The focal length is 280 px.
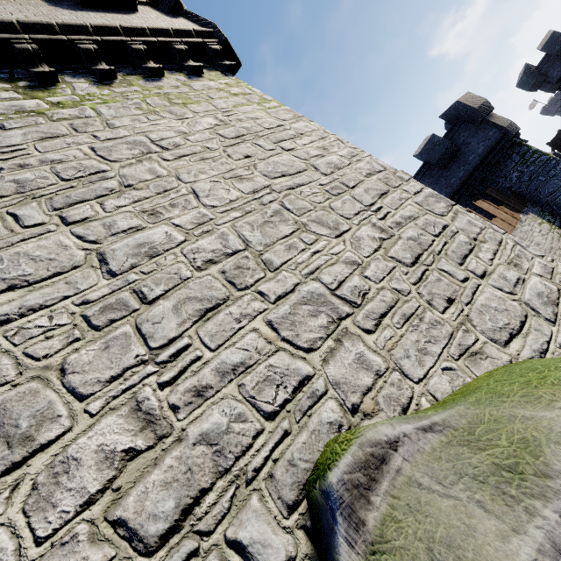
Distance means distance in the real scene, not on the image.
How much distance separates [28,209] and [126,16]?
6864 mm

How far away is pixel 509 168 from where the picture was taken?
15.9 meters

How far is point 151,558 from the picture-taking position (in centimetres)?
154

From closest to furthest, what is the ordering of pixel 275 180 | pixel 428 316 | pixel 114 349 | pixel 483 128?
pixel 114 349 → pixel 428 316 → pixel 275 180 → pixel 483 128

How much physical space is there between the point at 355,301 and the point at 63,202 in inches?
134

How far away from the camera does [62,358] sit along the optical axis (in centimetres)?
210

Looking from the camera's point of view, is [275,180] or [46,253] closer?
[46,253]

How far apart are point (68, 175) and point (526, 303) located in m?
5.88

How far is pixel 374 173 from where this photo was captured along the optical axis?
501cm

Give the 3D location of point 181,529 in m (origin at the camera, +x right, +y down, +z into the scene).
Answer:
(-0.58, 1.45, 1.64)

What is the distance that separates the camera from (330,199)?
13.8 feet

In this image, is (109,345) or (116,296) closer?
(109,345)

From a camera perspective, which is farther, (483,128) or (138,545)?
(483,128)

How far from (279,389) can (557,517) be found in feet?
5.27

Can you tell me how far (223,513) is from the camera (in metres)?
1.72

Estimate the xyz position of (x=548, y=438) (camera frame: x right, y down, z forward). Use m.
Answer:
(1.43, 0.84, 1.49)

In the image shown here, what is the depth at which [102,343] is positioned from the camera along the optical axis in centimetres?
222

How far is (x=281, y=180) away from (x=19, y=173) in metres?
3.24

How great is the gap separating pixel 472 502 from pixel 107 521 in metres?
1.97

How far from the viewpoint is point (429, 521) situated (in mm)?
1420

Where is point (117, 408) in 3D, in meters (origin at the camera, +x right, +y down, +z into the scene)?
(-1.14, 0.89, 1.96)

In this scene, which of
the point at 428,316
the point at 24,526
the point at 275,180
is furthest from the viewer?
the point at 275,180

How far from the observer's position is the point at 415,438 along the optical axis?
1793mm
